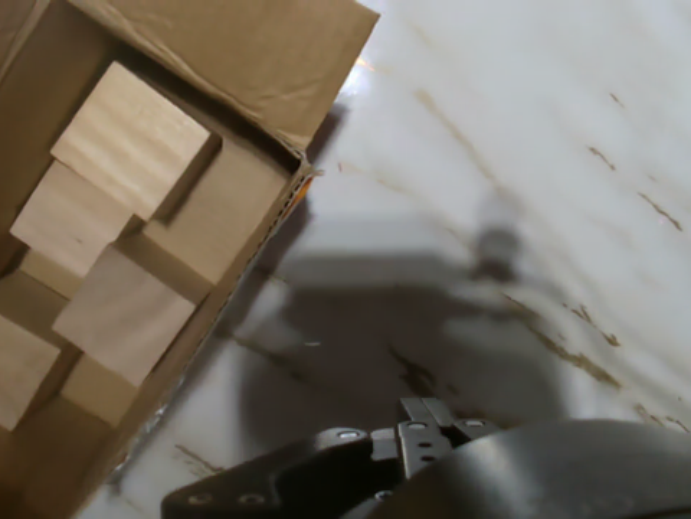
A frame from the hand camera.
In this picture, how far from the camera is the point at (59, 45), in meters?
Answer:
approximately 0.280 m
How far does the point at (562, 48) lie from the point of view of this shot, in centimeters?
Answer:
approximately 40.6 cm
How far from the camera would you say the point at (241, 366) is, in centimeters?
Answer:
approximately 42.7 cm
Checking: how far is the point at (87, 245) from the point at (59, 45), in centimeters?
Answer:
approximately 11.6 cm
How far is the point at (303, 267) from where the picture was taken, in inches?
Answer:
approximately 16.5 in
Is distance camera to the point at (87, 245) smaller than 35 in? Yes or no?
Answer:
yes
